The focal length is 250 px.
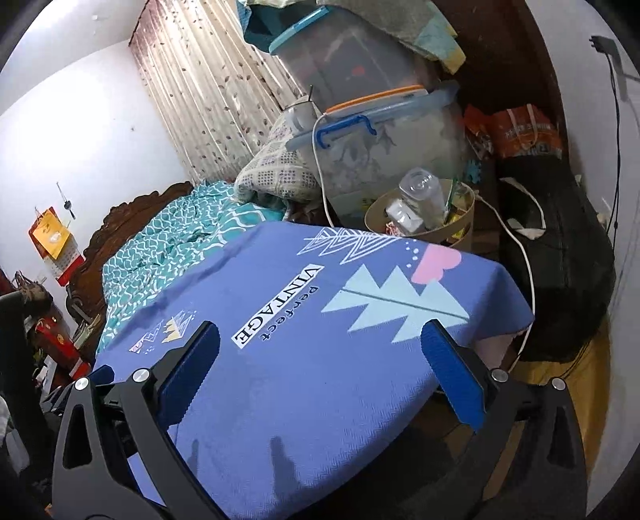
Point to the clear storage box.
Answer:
(383,152)

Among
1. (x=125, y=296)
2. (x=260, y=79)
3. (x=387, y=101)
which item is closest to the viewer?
(x=387, y=101)

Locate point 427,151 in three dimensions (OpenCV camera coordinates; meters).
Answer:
(0.237, -0.233, 0.471)

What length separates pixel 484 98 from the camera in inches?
33.87

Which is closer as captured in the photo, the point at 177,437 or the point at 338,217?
the point at 177,437

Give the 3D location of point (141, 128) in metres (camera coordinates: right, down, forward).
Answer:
(-1.877, -1.358, 1.822)

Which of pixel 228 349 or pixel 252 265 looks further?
pixel 252 265

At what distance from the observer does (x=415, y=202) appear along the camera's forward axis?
36.8 cm

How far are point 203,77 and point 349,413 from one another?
2131 millimetres

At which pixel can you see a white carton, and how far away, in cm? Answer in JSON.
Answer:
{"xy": [402, 216], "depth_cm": 39.5}

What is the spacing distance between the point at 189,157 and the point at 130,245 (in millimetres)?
1085

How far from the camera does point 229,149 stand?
1.75 m

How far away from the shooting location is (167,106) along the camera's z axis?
1.79 m

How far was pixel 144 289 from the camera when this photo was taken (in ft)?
3.14

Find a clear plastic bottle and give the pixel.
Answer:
(420,192)

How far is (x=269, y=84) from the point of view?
1.20m

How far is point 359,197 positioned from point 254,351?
51.0 cm

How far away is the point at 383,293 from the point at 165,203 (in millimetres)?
2475

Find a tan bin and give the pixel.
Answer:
(423, 234)

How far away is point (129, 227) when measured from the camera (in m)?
1.79

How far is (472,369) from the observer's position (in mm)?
68
